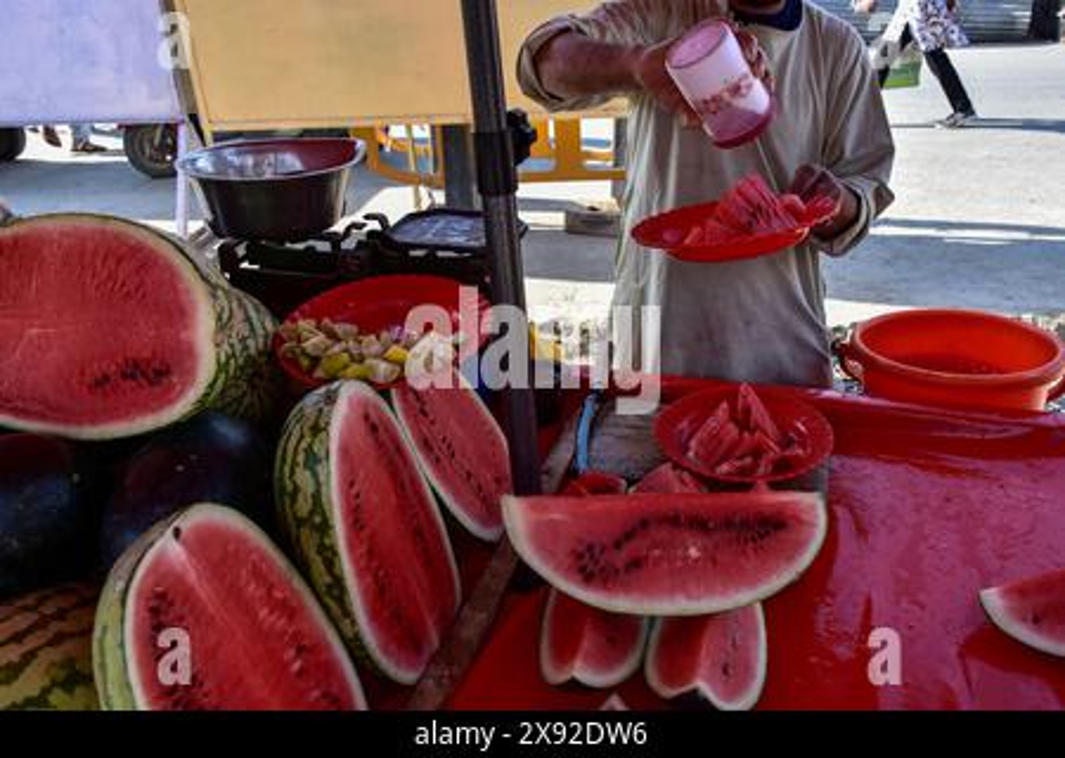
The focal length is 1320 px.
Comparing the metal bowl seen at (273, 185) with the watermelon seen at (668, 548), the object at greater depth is the metal bowl.
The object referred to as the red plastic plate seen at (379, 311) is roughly 31 cm long.
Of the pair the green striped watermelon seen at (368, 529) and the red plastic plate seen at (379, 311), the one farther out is the red plastic plate.
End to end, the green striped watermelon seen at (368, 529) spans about 33 cm.
